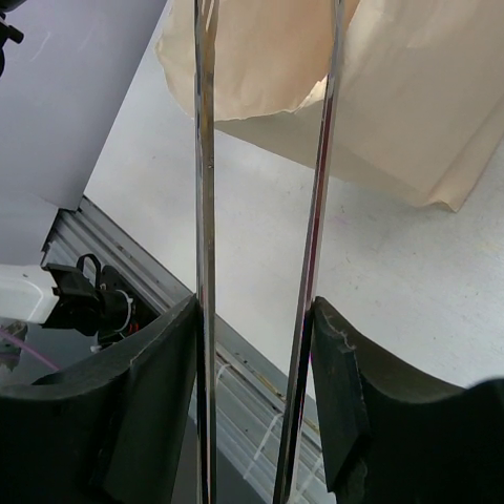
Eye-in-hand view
- distance left right from fingers to the bag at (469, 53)? Write numbers in words.
- right fourteen centimetres
- How much further along its pointing direction must the tool tip go to reach the level of the bag? Write numbers in words.
- twenty-one centimetres
